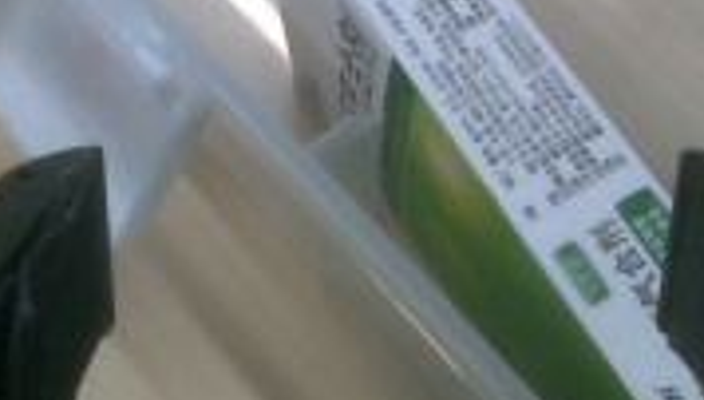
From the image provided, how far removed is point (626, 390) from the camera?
14.8 cm

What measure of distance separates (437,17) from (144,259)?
12.4 cm

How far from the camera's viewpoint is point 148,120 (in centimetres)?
17.2

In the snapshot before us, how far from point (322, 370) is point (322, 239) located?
3.6cm

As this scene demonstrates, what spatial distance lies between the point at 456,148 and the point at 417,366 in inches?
3.84

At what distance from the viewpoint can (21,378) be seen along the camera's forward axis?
7.4 centimetres

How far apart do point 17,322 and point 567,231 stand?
106mm

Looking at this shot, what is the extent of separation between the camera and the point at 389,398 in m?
0.239

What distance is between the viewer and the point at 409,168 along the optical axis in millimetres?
187

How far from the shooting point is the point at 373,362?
0.792ft

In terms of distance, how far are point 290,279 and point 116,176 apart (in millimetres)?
74

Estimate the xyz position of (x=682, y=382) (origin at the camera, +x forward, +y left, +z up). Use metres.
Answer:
(0.147, -0.054, -0.030)

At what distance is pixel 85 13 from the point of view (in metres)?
0.165

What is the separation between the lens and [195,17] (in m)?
0.274

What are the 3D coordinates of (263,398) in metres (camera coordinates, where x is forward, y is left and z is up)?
(0.238, 0.025, -0.054)

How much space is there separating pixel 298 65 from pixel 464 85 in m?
0.096

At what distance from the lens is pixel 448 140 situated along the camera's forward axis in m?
0.162

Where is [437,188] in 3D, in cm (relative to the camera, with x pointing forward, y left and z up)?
(17.8, -1.7, 0.3)
